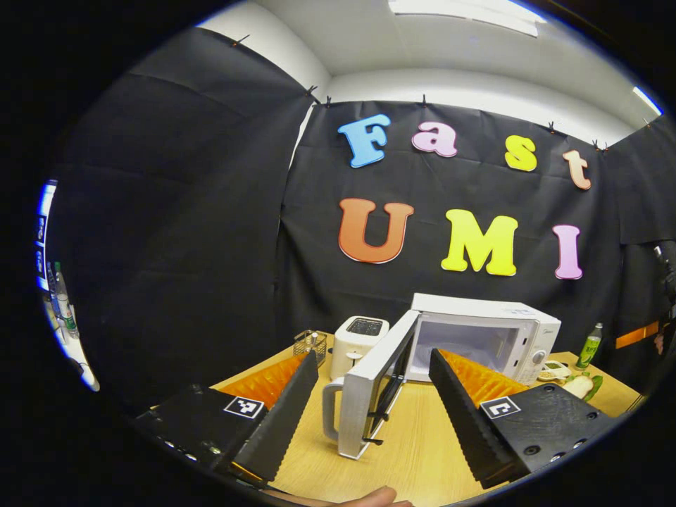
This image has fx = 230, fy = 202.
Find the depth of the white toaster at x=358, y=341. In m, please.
0.449 meters
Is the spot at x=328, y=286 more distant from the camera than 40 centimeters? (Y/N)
Y
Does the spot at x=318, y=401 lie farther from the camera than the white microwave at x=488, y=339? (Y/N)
N
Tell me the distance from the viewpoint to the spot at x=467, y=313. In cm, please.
42.2 centimeters
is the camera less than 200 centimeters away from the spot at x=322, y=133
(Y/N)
Y
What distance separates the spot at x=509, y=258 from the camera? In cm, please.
73.1 centimeters
